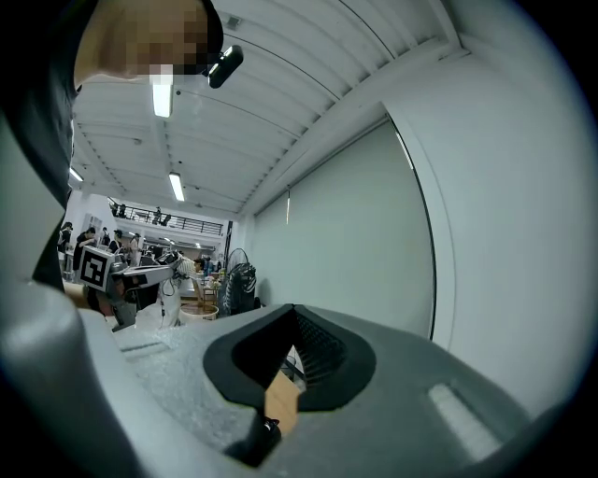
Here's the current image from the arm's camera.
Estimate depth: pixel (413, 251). approx. 82.8 cm
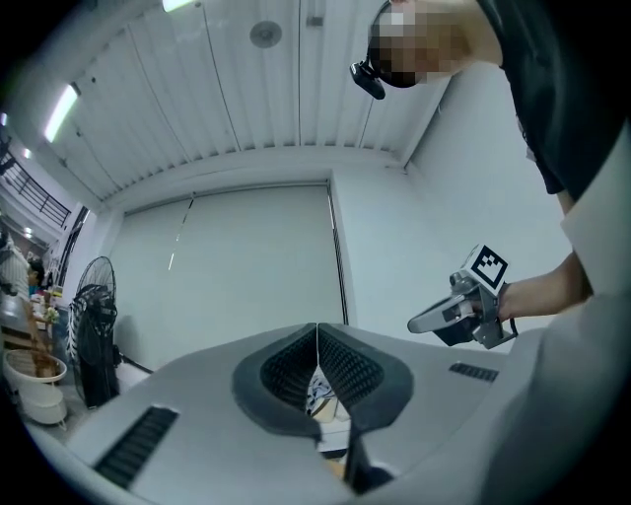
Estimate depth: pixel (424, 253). approx. 119.0 cm
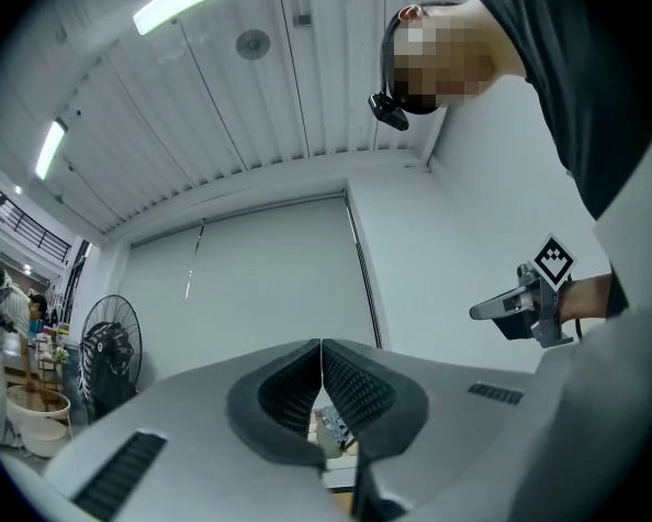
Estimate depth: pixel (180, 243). approx. 165.8 cm
